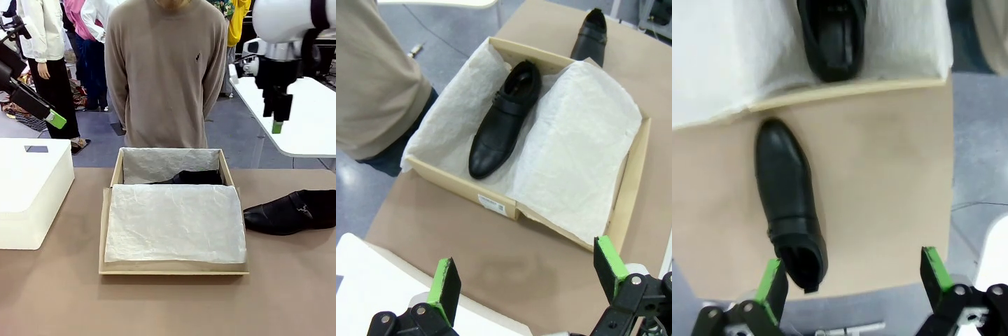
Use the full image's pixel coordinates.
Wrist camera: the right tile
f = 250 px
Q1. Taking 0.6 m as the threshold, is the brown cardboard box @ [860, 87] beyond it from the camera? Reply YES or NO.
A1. NO

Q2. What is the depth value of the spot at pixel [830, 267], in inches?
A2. Estimated at 18.6 in.

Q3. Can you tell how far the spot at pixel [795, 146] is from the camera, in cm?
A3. The spot at pixel [795, 146] sits about 35.7 cm away.

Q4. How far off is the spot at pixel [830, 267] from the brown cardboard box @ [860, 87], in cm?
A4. 35.5 cm or so.

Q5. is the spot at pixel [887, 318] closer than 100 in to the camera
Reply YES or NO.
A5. YES

